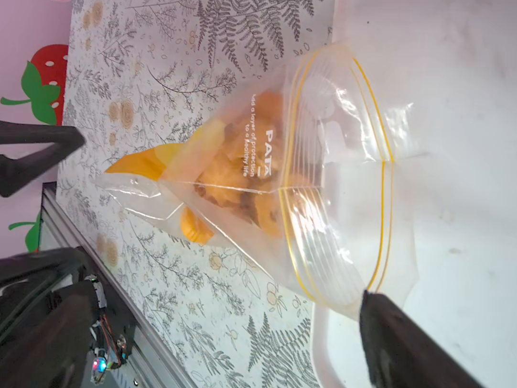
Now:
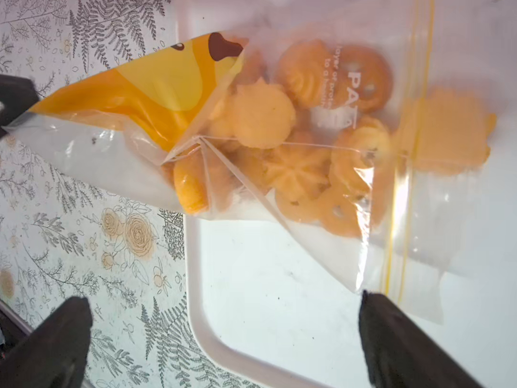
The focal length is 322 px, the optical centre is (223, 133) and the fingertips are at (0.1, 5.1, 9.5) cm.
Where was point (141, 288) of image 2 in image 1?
[250, 299]
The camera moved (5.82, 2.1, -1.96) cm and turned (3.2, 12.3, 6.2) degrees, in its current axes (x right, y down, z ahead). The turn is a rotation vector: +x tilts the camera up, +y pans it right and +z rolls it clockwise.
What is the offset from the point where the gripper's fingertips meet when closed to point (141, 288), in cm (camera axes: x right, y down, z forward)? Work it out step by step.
Same point in image 1: (250, 299)
Lens distortion: small
Corrected for the turn = (250, 299) rotated by (-3.2, -12.3, -6.2) degrees = (200, 322)
Shift in x = 200 - 141 = 59 px
Pixels from centre = 200 - 223 = -23 px
Depth = (focal length * move right - pixels from centre * move ahead) / shift = (322 * 5.82 - (-23) * (-1.96)) / 59 = (1874.04 - 45.08) / 59 = 1828.96 / 59 = 31.0 cm
Right of the camera ≈ -8.0 cm
Down from the camera ≈ 13.9 cm
From the fingertips = (right, down, depth) - fingertips = (-8.0, 13.9, 31.0) - (0.1, 5.1, 9.5) = (-8.1, 8.8, 21.5) cm
Between the fingers? no
